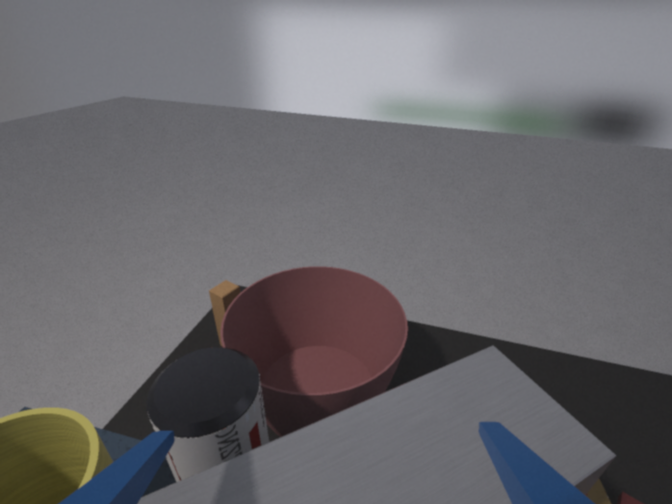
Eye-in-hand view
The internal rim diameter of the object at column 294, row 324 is 0.14 m.
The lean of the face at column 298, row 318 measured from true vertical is 14°.
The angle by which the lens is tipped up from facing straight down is 58°.
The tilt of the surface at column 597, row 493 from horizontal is 0°.
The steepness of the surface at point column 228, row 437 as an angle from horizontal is 90°.
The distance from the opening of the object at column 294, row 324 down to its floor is 0.08 m.
